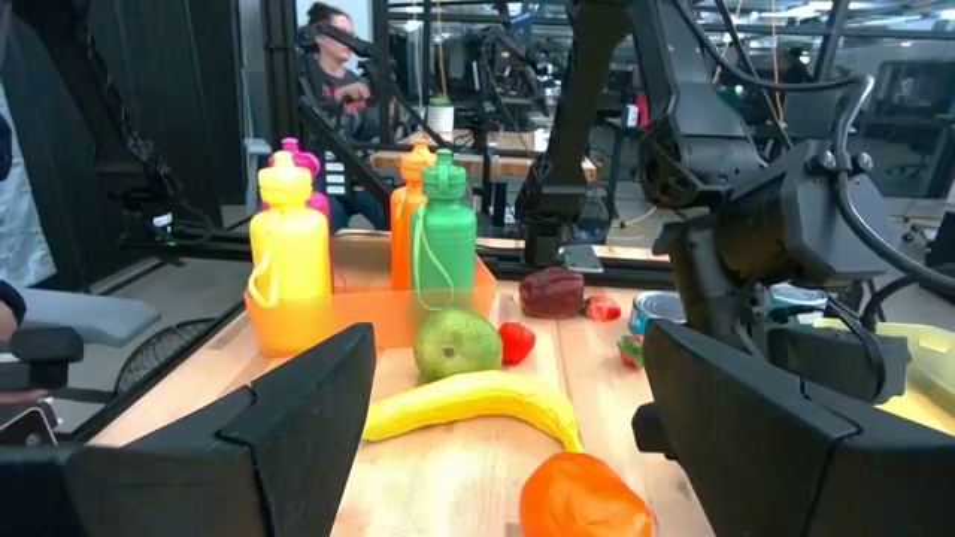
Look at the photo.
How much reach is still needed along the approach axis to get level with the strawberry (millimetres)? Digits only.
333
